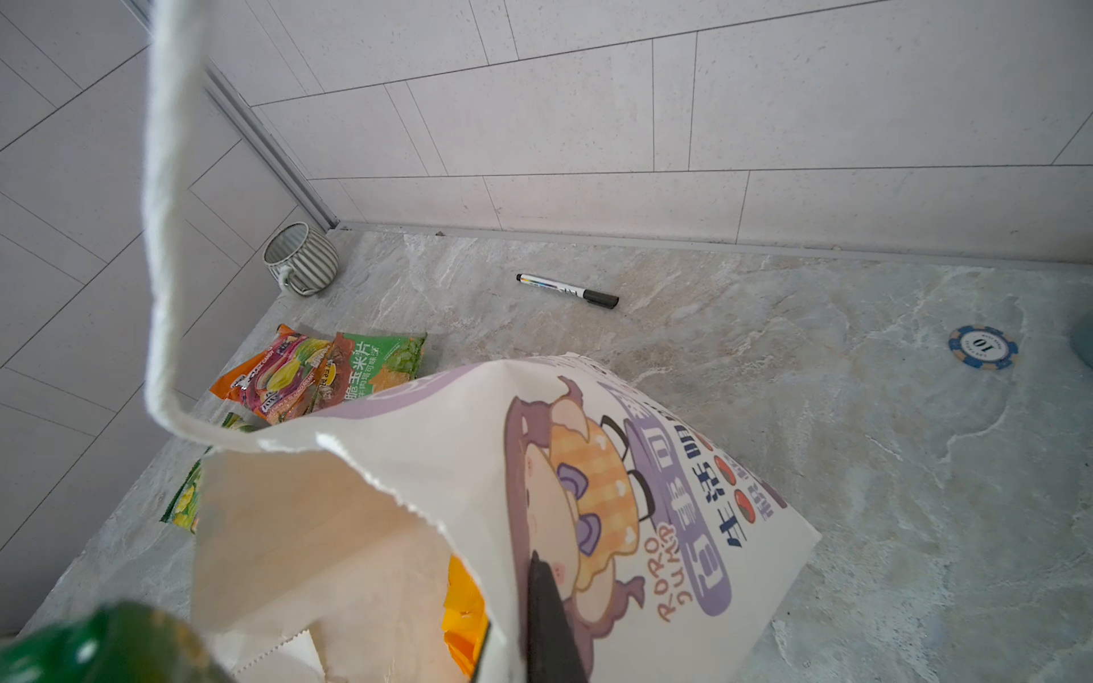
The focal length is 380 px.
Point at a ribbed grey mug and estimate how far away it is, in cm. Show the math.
Pixel: (301, 254)
Opposite edges: (283, 229), (321, 289)
Apparent size = sqrt((321 - 283)^2 + (289 - 229)^2) = 71 px
Actual size: about 11.8 cm
Depth = focal length * actual size / apparent size = 380 * 11.8 / 71 = 63.2 cm
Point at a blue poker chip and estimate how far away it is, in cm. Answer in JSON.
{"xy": [981, 345], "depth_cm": 31.8}
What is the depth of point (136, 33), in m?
0.516
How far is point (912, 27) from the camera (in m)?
0.277
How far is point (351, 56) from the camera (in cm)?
47.4
